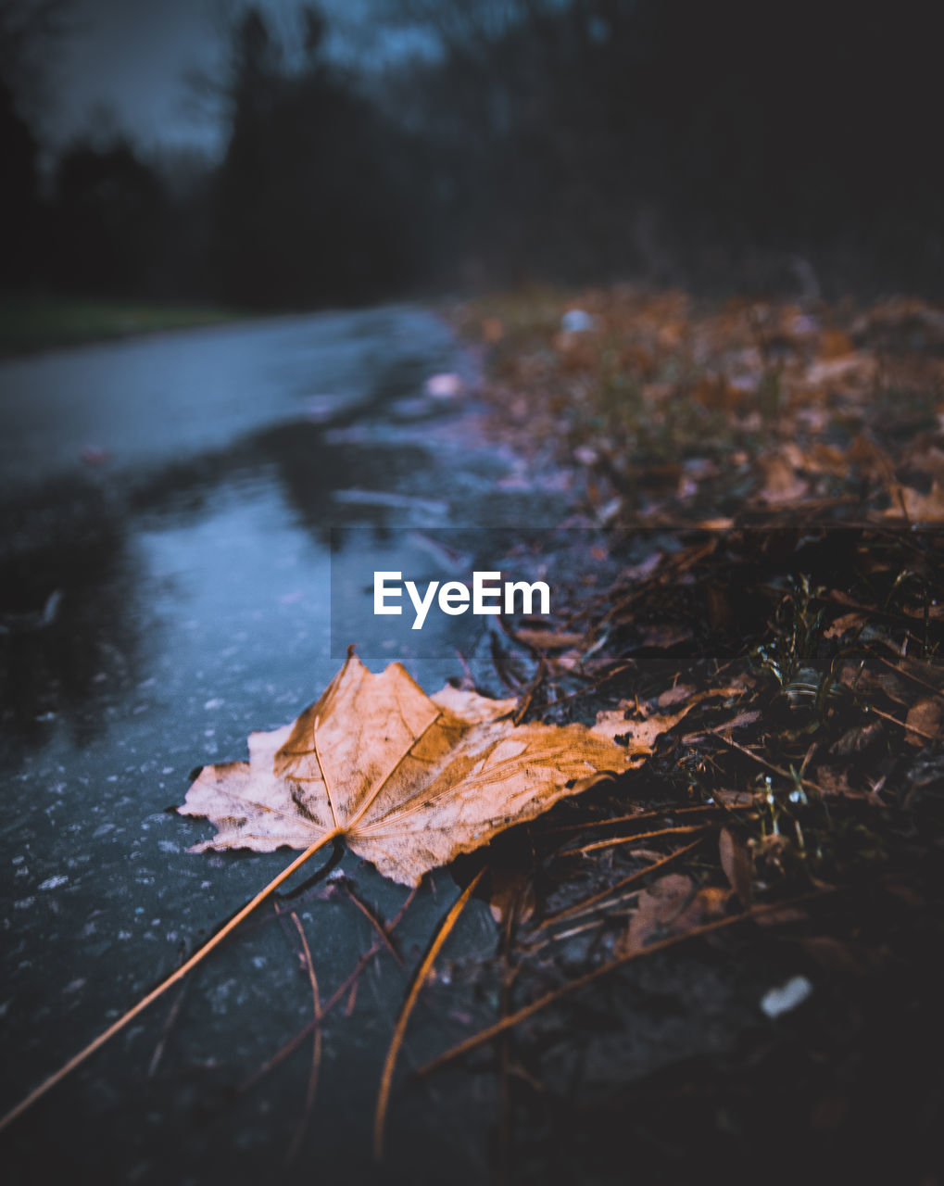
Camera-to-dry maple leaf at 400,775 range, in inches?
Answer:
By my estimate, the dry maple leaf at 400,775 is 10.0 inches from the camera.
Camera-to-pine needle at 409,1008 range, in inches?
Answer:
By my estimate, the pine needle at 409,1008 is 7.7 inches from the camera.
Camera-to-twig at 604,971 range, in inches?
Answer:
By my estimate, the twig at 604,971 is 7.7 inches from the camera.
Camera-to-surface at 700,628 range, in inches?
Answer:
By my estimate, the surface at 700,628 is 12.1 inches from the camera.
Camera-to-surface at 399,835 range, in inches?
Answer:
By my estimate, the surface at 399,835 is 9.3 inches from the camera.
